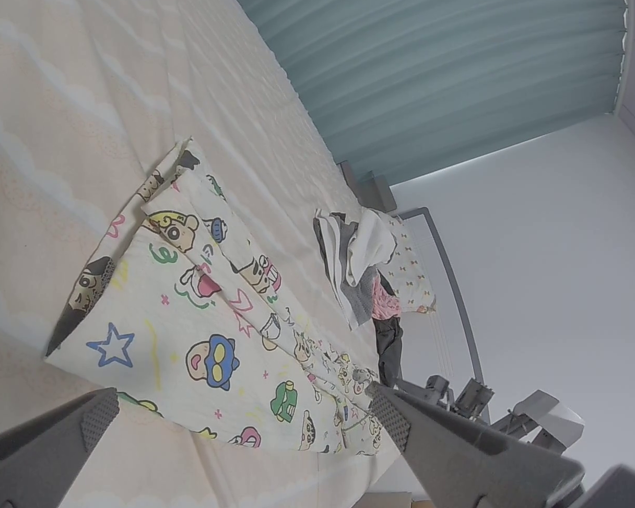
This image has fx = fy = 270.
distance from camera to the spot at (388, 208)? Measure in centimeters. Digits only. 201.9
quick q: the spot at (291, 422) under 40 centimeters from the cam? yep
Is the spot at (266, 488) further back in the scene than the spot at (431, 335)? nope
